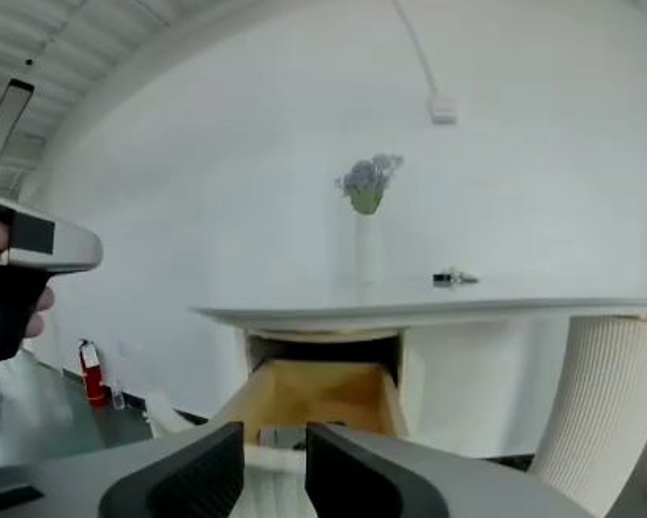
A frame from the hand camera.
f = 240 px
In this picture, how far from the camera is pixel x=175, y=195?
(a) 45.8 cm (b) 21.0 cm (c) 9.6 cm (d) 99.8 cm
d
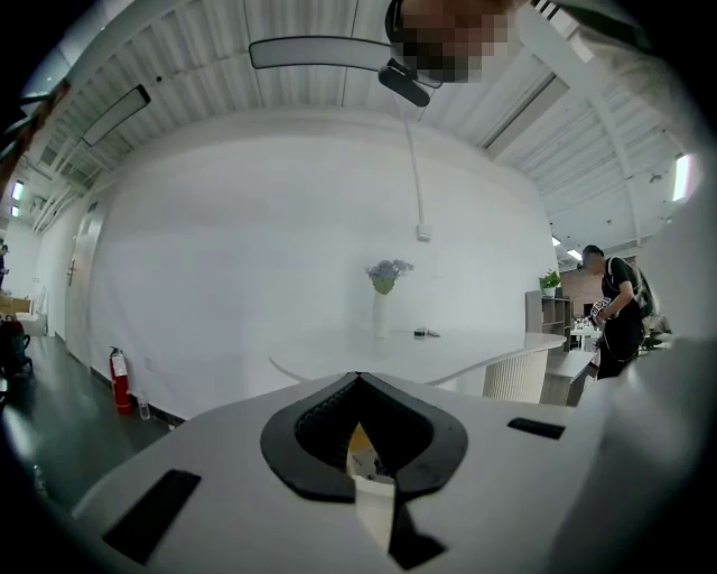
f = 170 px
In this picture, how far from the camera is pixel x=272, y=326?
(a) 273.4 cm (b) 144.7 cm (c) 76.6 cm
c
